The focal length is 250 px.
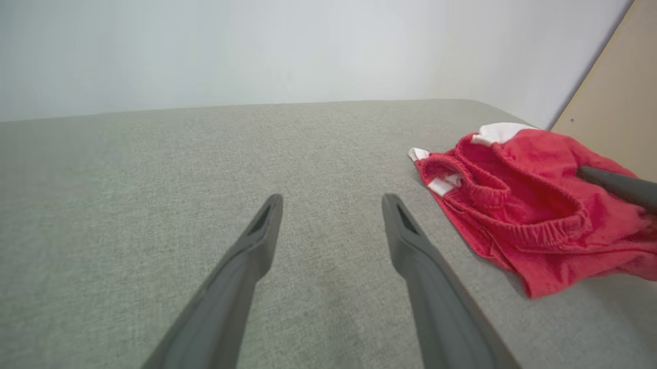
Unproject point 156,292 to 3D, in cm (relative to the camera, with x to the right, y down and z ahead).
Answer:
(-9.0, 5.1, 12.6)

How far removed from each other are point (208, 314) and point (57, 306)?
0.116 m

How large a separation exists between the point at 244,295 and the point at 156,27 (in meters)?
0.459

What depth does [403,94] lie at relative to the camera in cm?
61.2

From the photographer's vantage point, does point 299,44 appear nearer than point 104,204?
No

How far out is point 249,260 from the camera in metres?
0.077

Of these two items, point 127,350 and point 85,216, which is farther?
point 85,216

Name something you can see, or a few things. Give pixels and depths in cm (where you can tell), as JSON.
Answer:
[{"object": "shorts", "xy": [513, 205], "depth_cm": 20.6}, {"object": "tan panel", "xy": [616, 92]}]

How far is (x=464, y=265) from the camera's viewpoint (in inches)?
6.92

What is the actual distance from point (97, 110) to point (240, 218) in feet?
1.313

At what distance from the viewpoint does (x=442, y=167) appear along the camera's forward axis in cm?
23.2

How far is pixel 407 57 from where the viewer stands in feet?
1.832

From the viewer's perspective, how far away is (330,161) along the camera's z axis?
24.2 cm

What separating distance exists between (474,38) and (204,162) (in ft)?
2.273

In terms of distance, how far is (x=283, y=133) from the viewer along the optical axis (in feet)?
0.895

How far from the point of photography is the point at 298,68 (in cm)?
48.3

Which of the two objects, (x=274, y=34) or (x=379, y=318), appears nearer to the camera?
(x=379, y=318)

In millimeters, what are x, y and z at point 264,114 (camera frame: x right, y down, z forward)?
(-83, -105, 317)
